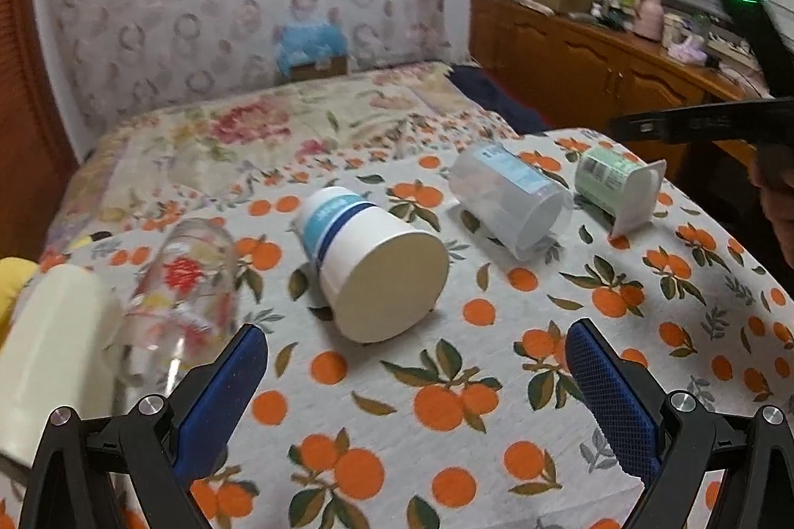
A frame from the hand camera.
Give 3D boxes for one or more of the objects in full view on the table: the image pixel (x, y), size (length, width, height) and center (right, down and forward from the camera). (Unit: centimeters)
1. cream white cup: [380, 275]; [8.6, 6.7, 6.8]; [-1.9, -0.6, 21.8] cm

